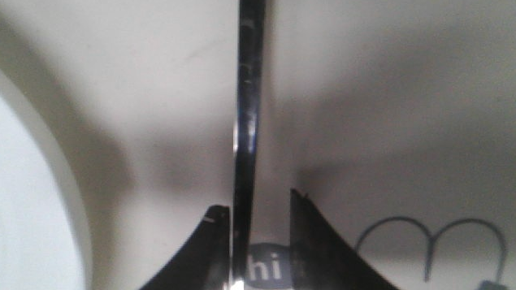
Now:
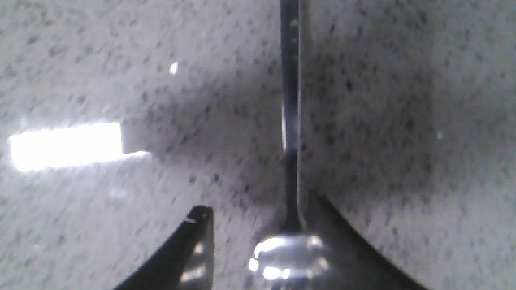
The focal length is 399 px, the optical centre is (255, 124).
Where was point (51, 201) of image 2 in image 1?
out of view
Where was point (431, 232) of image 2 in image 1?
out of view
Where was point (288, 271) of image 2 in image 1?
out of view
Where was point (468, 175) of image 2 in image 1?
out of view
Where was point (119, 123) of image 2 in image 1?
out of view
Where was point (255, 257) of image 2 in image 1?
out of view
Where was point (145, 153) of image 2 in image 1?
out of view
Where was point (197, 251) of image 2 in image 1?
on the gripper
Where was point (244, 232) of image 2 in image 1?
out of view
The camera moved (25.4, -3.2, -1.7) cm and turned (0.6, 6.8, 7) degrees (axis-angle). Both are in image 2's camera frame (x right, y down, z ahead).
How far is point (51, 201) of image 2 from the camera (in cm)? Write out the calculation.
Match in image 1: out of view, so can't triangulate
Depth ≈ 15.0 cm
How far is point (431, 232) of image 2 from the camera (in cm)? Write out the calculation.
Match in image 1: out of view, so can't triangulate
Depth ≈ 15.9 cm
